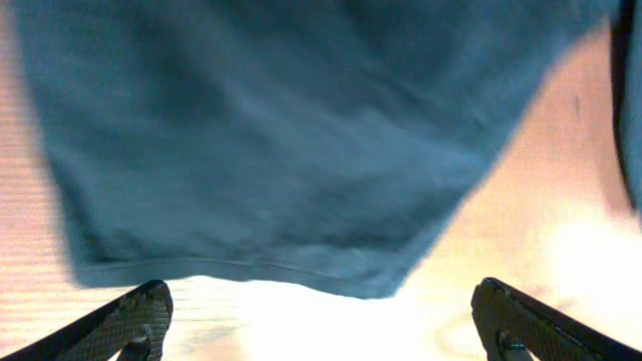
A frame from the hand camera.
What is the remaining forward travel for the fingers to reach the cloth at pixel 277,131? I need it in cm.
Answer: 10.1 cm
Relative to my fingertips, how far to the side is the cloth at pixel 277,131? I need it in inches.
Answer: 1.0 in left
